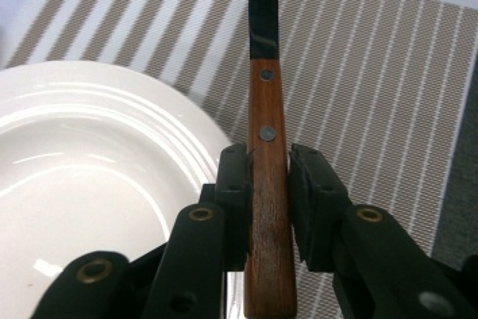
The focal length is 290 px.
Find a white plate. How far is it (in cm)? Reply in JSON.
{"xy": [91, 148], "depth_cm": 16.3}
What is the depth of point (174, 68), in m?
0.19
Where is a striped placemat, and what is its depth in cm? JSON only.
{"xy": [380, 54], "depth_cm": 18.9}
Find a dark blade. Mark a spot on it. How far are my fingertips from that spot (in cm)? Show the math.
Where the fingertips would meet: at (268, 179), depth ≈ 11.2 cm
Dark blade: at (266, 37), depth ≈ 13.3 cm
Ahead = object depth - fingertip depth = 13.3 - 11.2 = 2.1 cm
Right of the fingertips ≈ 0.1 cm
Down from the fingertips ≈ -6.3 cm
Total distance = √(ahead² + right² + down²) = √(2.1² + 0.1² + (-6.3)²) = 6.6 cm
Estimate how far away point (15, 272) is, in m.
0.15
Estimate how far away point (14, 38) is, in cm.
20.0
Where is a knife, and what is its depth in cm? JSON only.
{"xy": [270, 299], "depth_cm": 7.9}
